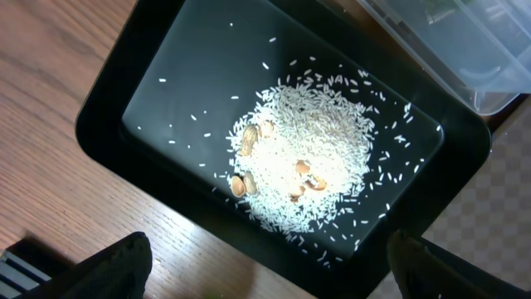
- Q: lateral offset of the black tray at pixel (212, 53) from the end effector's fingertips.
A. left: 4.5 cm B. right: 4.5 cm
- A. left: 4.5 cm
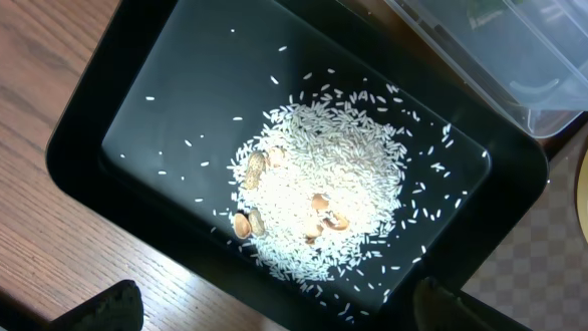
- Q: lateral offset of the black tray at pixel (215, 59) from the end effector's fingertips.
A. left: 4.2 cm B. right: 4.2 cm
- A. left: 4.2 cm
